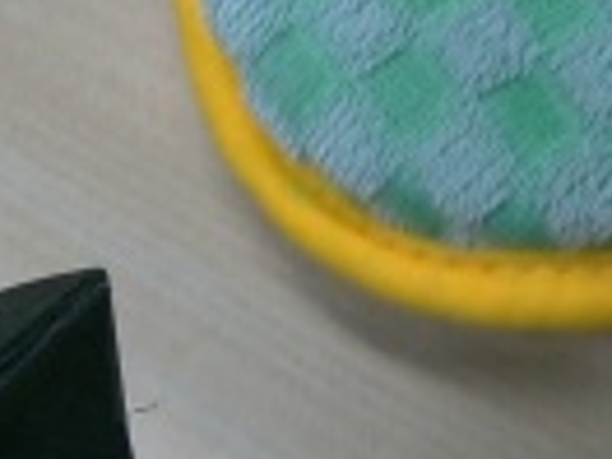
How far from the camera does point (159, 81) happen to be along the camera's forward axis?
173 mm

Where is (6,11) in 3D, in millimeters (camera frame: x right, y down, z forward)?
(-49, -37, 185)

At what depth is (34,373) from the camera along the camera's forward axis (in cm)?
8.1

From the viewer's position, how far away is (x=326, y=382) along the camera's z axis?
152 mm

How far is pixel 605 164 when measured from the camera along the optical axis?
11.8 cm

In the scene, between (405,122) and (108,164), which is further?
(108,164)

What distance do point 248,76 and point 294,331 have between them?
0.040m

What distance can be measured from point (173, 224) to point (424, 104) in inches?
2.14

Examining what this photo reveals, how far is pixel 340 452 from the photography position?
0.149 metres

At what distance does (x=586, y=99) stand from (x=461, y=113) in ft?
0.051

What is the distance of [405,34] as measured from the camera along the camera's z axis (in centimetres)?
12.9

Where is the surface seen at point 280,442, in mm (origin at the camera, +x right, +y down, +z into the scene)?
(-3, 31, 152)

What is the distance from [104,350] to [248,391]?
6.7 cm

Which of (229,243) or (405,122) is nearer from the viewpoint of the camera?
(405,122)

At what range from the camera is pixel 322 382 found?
15.2cm

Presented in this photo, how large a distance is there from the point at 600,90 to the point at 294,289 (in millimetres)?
59

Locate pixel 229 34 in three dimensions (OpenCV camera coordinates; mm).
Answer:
(-9, -26, 140)

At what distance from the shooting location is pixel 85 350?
88 mm

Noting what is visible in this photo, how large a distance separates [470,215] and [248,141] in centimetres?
3.9

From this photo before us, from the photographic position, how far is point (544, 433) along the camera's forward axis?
5.53 inches
